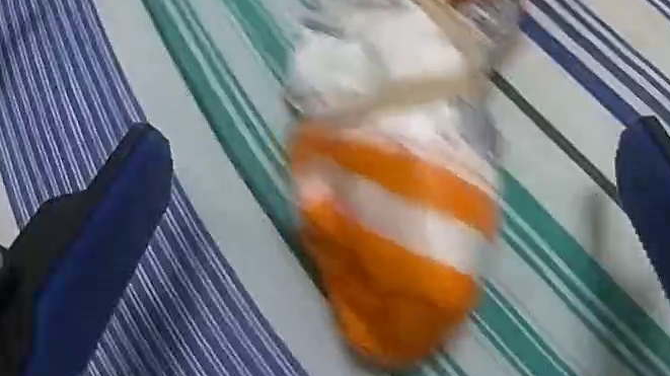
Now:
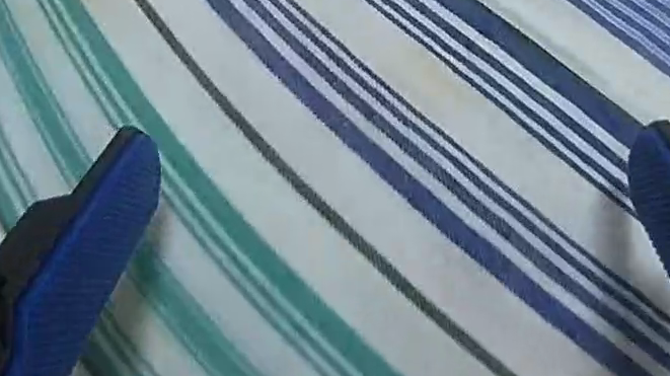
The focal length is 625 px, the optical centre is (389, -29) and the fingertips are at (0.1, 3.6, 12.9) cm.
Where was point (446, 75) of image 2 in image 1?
[662, 22]
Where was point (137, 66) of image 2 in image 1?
[372, 12]
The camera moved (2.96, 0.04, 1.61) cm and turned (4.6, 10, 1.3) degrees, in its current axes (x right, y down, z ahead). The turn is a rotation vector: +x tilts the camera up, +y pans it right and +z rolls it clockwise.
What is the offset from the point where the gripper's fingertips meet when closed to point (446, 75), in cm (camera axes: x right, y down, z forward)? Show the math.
Match in image 1: (662, 22)
Lens distortion: too large to triangulate
Estimated depth ≈ 13.9 cm
Right of the camera = (x − centre x) × depth ÷ focal length = (446 − 389) × 13.9 ÷ 625 = 1.3 cm
Down from the camera = (y − centre y) × depth ÷ focal length = (75 − (-29)) × 13.9 ÷ 625 = 2.3 cm
From the fingertips = (right, down, depth) − fingertips = (1.3, 2.3, 13.9) − (0.1, 3.6, 12.9) = (1.2, -1.3, 1.0) cm
Between the fingers? maybe
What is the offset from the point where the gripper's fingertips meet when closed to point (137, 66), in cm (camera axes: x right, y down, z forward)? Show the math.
Match in image 1: (372, 12)
Lens distortion: too large to triangulate
Estimated depth ≈ 14.3 cm
Right of the camera ≈ -6.2 cm
Down from the camera ≈ 2.3 cm
From the fingertips = (right, down, depth) − fingertips = (-6.2, 2.3, 14.3) − (0.1, 3.6, 12.9) = (-6.3, -1.3, 1.4) cm
Between the fingers? no
